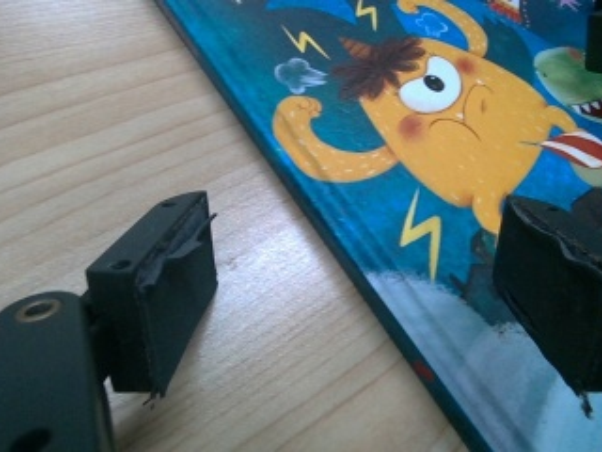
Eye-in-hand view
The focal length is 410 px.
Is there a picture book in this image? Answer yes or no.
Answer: yes
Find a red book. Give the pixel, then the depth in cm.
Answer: not in the image
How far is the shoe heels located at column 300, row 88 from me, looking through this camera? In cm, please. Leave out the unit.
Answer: no shoe heels in this image
